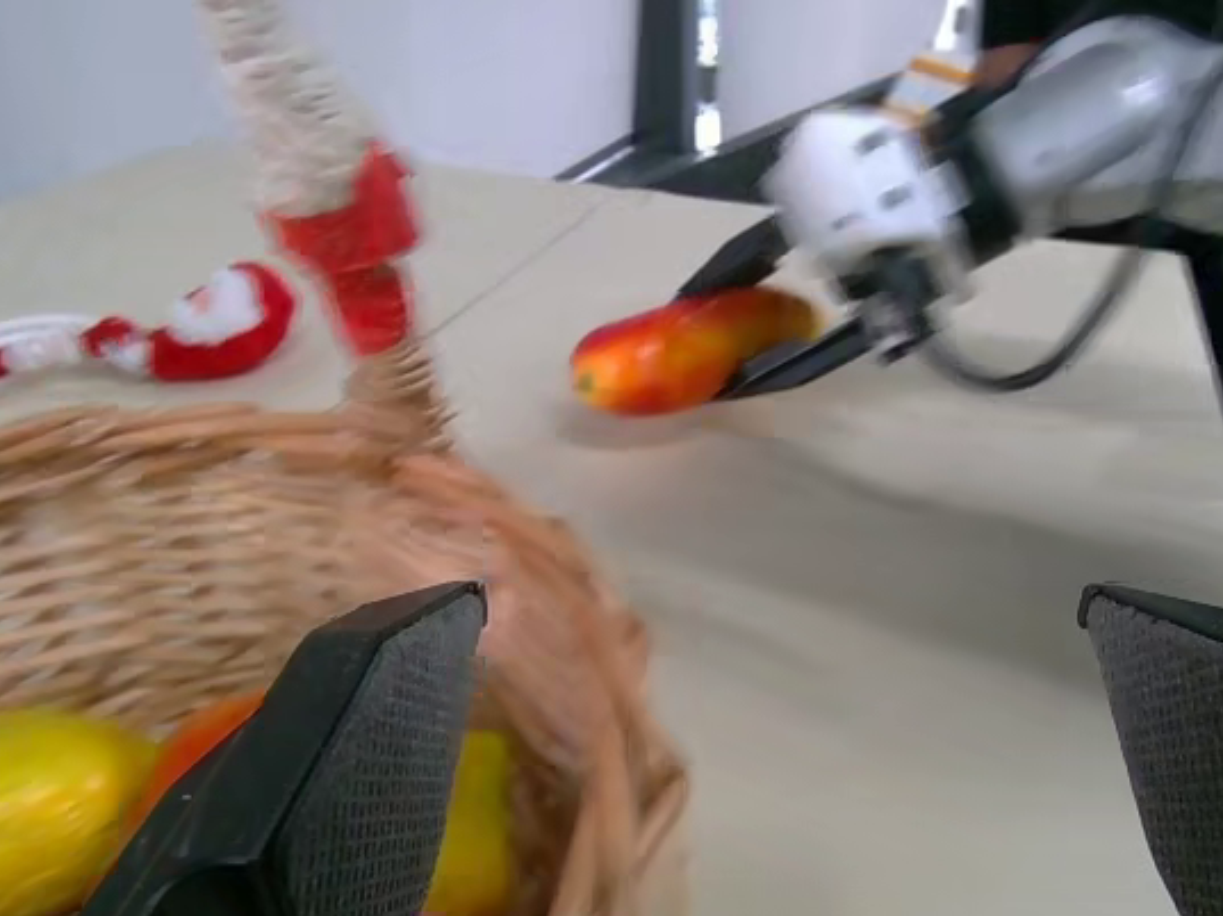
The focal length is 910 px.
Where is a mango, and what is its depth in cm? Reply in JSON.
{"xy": [682, 352], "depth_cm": 35.4}
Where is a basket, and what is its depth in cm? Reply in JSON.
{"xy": [249, 525], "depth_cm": 21.1}
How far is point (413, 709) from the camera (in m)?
0.083
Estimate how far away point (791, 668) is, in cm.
27.8
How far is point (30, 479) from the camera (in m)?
0.193
